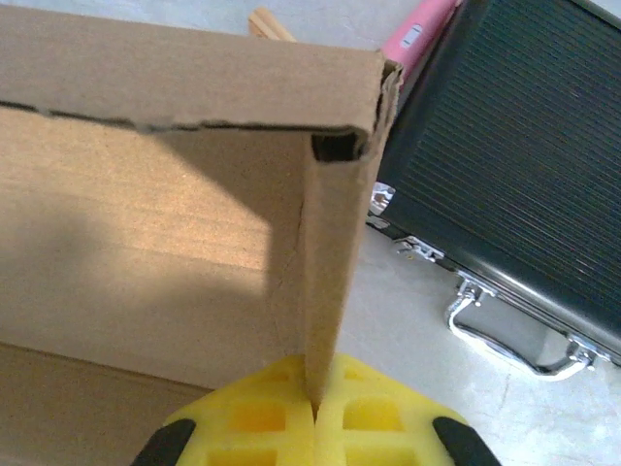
<question>To push the handle located at (580, 353) off the farther of the photo's left and right edges, which side of it do I poke, left or right?</question>
<answer>right</answer>
<question>For someone looking through this camera's viewfinder, is the black case located at (501, 167) on their left or right?</question>
<answer>right</answer>
<question>Sliding the handle located at (580, 353) straight sideways out of the frame, which way is the shorter trip, right or left?</question>
<answer>right</answer>
